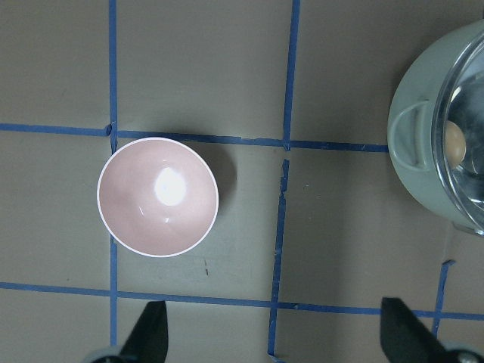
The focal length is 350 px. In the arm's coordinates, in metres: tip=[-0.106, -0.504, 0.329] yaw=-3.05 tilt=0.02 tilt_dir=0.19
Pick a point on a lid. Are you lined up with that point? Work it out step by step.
Lid: pixel (457, 128)
Where the gripper would land: (260, 196)
Offset right in the picture ≈ 0.229 m
Offset up in the picture ≈ 0.086 m
Picture right, in the arm's axes = (cos(yaw), sin(yaw)) = (cos(-3.05), sin(-3.05)) = (-0.996, -0.091)
Picture up, in the arm's axes = (-sin(yaw), cos(yaw)) = (0.091, -0.996)
Move = offset right × picture right + offset up × picture up = 0.229 × (-0.996, -0.091) + 0.086 × (0.091, -0.996) = (-0.220, -0.106) m
Goal = tip + move = (-0.106, -0.504) + (-0.220, -0.106) = (-0.326, -0.610) m
Length of the move = √((-0.220)² + (-0.106)²) = 0.244 m
Lined up (within 0.02 m)? 0.244 ≥ 0.02, so no
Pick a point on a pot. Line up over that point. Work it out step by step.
Pot: pixel (435, 117)
Where the gripper would land: (260, 196)
Offset right in the picture ≈ 0.170 m
Offset up in the picture ≈ 0.096 m
Picture right, in the arm's axes = (cos(yaw), sin(yaw)) = (cos(-3.05), sin(-3.05)) = (-0.996, -0.091)
Picture up, in the arm's axes = (-sin(yaw), cos(yaw)) = (0.091, -0.996)
Move = offset right × picture right + offset up × picture up = 0.170 × (-0.996, -0.091) + 0.096 × (0.091, -0.996) = (-0.161, -0.111) m
Goal = tip + move = (-0.106, -0.504) + (-0.161, -0.111) = (-0.267, -0.615) m
Length of the move = √((-0.161)² + (-0.111)²) = 0.196 m
Lined up to begin with (within 0.02 m)? 0.196 ≥ 0.02, so no
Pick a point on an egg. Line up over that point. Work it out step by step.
Egg: pixel (454, 145)
Where the gripper would land: (260, 196)
Offset right in the picture ≈ 0.219 m
Offset up in the picture ≈ 0.067 m
Picture right, in the arm's axes = (cos(yaw), sin(yaw)) = (cos(-3.05), sin(-3.05)) = (-0.996, -0.091)
Picture up, in the arm's axes = (-sin(yaw), cos(yaw)) = (0.091, -0.996)
Move = offset right × picture right + offset up × picture up = 0.219 × (-0.996, -0.091) + 0.067 × (0.091, -0.996) = (-0.212, -0.087) m
Goal = tip + move = (-0.106, -0.504) + (-0.212, -0.087) = (-0.318, -0.591) m
Length of the move = √((-0.212)² + (-0.087)²) = 0.229 m
Lined up to begin with (within 0.02 m)? 0.229 ≥ 0.02, so no
